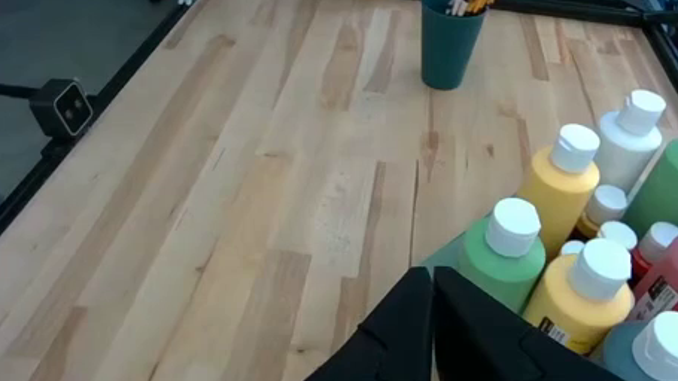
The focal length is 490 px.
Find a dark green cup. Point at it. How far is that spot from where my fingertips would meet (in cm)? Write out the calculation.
Where the fingertips would meet: pixel (443, 290), depth: about 10.9 cm
Dark green cup: pixel (449, 31), depth: about 56.1 cm
Ahead = object depth - fingertip depth = 56.1 - 10.9 = 45.2 cm
Right of the fingertips: about 5.1 cm
Down from the fingertips: about -22.3 cm
Distance = sqrt(ahead^2 + right^2 + down^2) = sqrt(45.2^2 + 5.1^2 + (-22.3)^2) = 50.7 cm
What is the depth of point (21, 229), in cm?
42.7
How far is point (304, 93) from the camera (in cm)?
60.1
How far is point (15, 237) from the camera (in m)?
0.421
